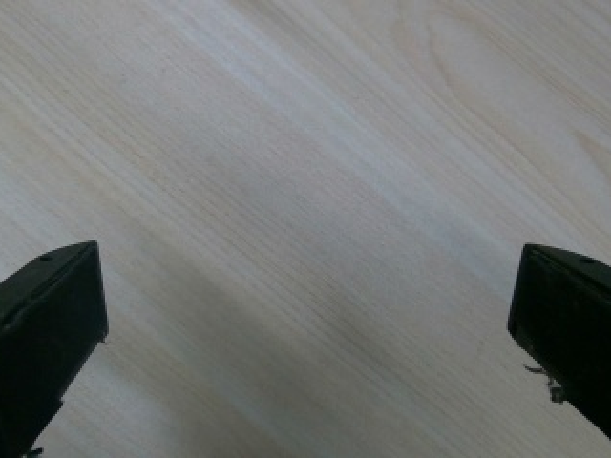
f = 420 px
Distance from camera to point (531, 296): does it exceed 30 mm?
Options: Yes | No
Yes
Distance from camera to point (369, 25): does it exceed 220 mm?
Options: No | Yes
No
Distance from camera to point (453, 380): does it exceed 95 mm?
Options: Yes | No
Yes
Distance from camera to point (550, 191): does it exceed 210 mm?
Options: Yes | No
No
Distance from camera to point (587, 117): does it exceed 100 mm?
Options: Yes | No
Yes
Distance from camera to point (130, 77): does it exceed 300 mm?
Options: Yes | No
No
